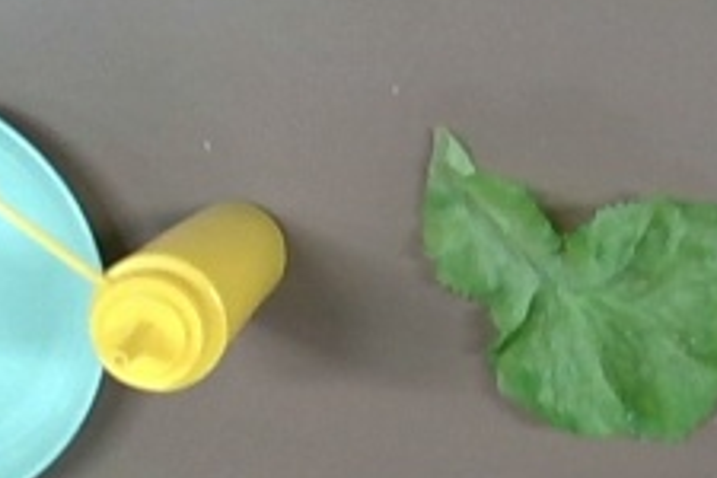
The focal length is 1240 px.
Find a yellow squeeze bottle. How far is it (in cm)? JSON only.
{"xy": [170, 307], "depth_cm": 40.3}
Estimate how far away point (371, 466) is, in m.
0.57
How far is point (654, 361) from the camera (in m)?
0.55
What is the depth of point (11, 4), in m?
0.53
